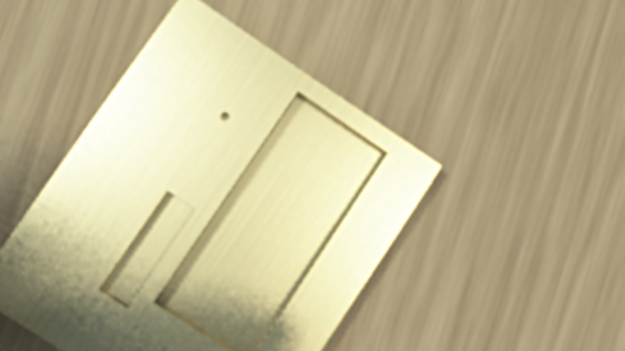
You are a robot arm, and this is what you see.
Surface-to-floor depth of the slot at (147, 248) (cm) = 0.6
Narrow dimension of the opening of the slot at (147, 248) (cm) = 1.6
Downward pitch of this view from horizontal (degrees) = 85
